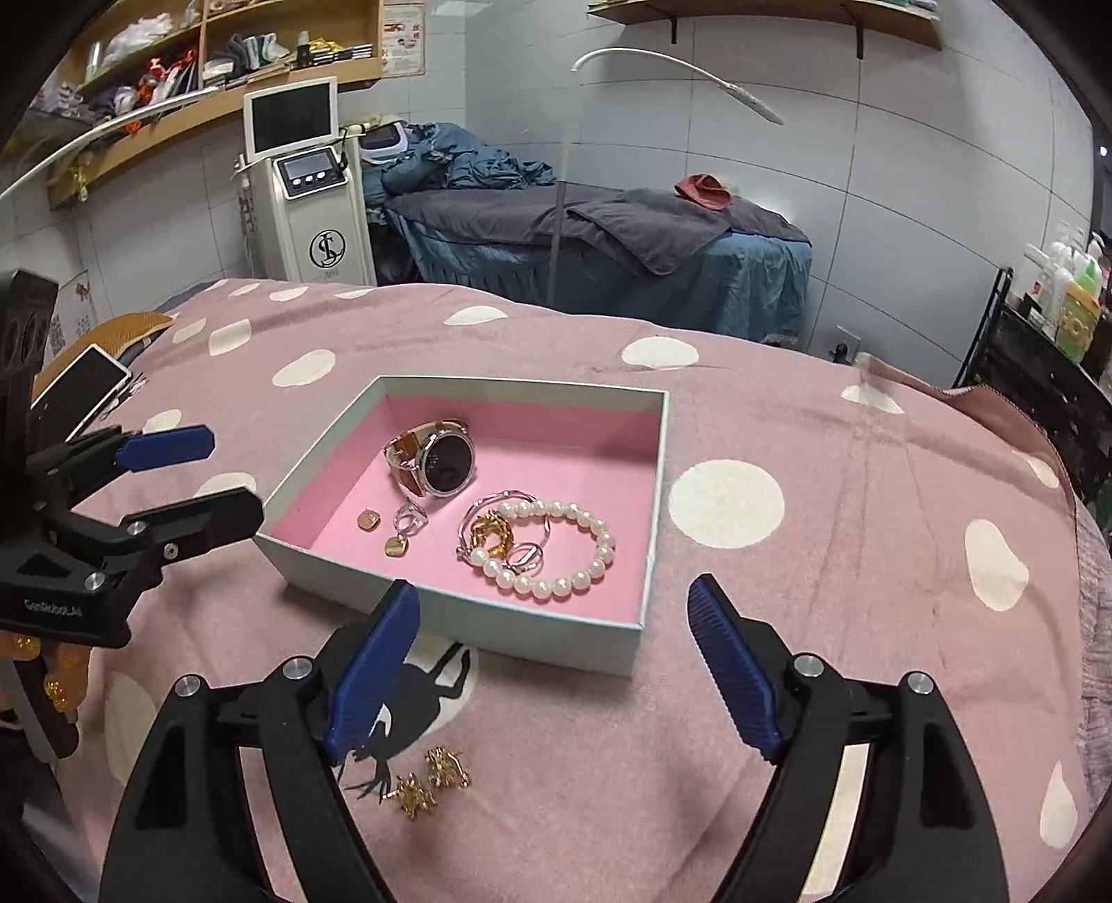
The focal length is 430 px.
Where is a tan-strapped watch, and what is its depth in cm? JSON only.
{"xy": [430, 459], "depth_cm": 23.6}
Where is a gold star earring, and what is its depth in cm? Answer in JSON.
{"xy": [445, 772], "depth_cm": 13.2}
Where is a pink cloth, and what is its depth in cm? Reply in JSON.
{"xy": [611, 788], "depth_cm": 12.7}
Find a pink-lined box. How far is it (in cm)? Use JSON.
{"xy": [581, 443], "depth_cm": 27.5}
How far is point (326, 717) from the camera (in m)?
0.060
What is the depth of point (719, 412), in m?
0.291
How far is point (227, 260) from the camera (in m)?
1.243
